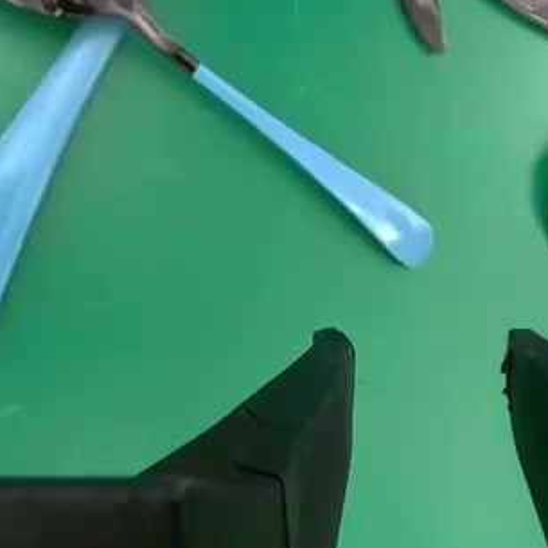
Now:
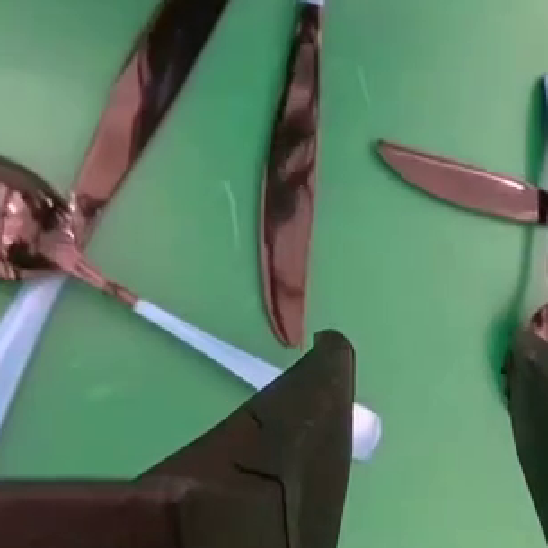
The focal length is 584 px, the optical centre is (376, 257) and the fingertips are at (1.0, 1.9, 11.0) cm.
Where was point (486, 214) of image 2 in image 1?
out of view
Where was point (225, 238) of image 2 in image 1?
[287, 11]
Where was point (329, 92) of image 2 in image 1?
out of view
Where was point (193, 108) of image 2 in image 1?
out of view
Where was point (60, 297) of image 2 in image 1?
[116, 51]
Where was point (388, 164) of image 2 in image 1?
out of view
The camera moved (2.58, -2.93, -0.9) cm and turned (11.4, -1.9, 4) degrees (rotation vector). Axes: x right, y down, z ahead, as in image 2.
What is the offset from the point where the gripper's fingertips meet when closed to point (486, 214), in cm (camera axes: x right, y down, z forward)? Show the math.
In image 1: out of view, so can't triangulate
Depth by eye ≈ 25.6 cm
Right of the camera = (x - centre x) * depth / focal length = (486 - 376) * 25.6 / 584 = 4.8 cm
Down from the camera = (y - centre y) * depth / focal length = (214 - 257) * 25.6 / 584 = -1.9 cm
From the fingertips = (right, down, depth) - fingertips = (4.8, -1.9, 25.6) - (1.0, 1.9, 11.0) = (3.8, -3.8, 14.6) cm
Between the fingers? no
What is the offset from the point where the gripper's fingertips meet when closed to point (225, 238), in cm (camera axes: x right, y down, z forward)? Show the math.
In image 1: (287, 11)
Lens distortion: small
Without the rotation = (287, 11) rotated by (-11.4, 1.9, -4) degrees = (299, 145)
Parallax in y = 145 - 238 = -93 px
Pixels from centre = 145 - 257 = -112 px
Depth = (focal length * move down - pixels from centre * move ahead) / parallax = (584 * (-2.93) - (-112) * (-0.9)) / (-93) = (-1711.12 - 100.8) / (-93) = -1811.92 / (-93) = 19.5 cm
Right of the camera = (x - centre x) * depth / focal length = (225 - 376) * 19.5 / 584 = -5.0 cm
Down from the camera = (y - centre y) * depth / focal length = (238 - 257) * 19.5 / 584 = -0.6 cm
From the fingertips = (right, down, depth) - fingertips = (-5.0, -0.6, 19.5) - (1.0, 1.9, 11.0) = (-6.0, -2.5, 8.5) cm
Between the fingers? no
